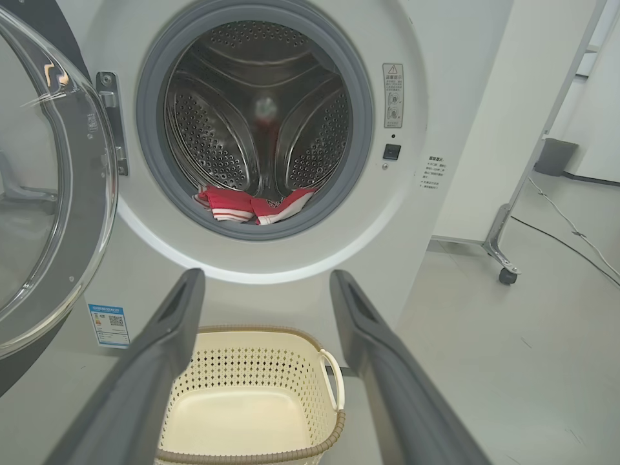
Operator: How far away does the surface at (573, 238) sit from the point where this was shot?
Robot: 1.69m.
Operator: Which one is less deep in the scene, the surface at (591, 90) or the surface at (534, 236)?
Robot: The surface at (534, 236).
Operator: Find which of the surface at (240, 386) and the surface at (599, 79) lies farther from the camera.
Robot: The surface at (599, 79).
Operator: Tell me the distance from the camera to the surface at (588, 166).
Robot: 3.00m.
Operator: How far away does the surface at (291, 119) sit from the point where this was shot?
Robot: 0.74m.
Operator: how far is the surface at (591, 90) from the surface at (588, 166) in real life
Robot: 0.64m.
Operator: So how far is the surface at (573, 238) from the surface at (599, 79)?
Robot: 2.01m.
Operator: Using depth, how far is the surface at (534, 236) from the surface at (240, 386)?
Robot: 1.64m.
